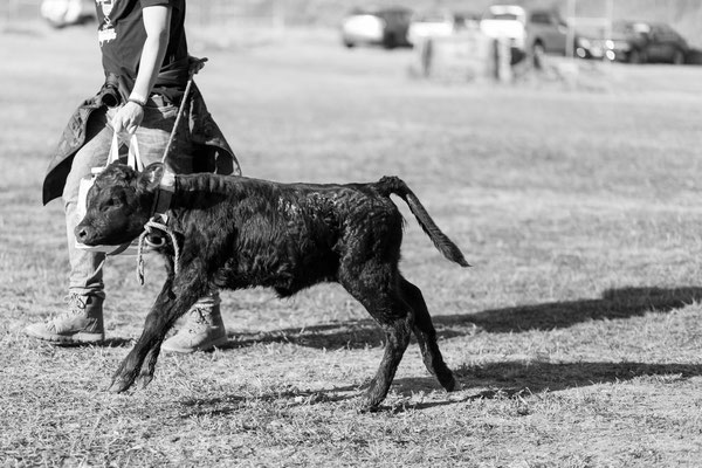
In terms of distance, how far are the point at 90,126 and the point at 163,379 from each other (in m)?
1.40

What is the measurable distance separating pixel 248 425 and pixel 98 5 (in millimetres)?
2384

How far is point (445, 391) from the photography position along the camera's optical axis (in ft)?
18.4

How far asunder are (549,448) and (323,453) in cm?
95

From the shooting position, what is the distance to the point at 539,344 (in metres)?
6.75

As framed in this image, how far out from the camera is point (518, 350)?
21.6 ft

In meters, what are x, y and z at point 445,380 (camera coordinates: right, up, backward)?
(0.45, -0.71, -5.50)

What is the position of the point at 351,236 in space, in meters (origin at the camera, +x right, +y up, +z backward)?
(0.00, -0.01, -5.15)

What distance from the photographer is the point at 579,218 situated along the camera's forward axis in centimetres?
1117

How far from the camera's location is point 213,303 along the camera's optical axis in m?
6.29

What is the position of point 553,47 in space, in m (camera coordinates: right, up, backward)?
(6.50, 5.97, -36.50)

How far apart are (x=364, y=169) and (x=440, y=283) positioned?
5676 mm

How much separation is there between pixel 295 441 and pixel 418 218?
50.3 inches

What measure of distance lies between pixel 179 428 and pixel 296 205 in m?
1.12

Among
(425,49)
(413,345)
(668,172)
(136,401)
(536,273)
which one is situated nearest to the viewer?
(136,401)

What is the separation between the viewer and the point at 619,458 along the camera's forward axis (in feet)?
15.2

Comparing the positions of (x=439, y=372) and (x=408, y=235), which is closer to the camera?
(x=439, y=372)

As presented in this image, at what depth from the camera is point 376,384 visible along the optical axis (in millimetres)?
5191

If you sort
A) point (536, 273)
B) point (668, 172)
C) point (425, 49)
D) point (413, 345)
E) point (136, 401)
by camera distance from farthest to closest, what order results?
point (425, 49)
point (668, 172)
point (536, 273)
point (413, 345)
point (136, 401)

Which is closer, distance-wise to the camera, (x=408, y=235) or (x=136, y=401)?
(x=136, y=401)

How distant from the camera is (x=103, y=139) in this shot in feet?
19.6

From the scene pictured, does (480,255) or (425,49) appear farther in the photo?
(425,49)

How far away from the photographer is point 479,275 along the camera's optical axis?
8758 mm
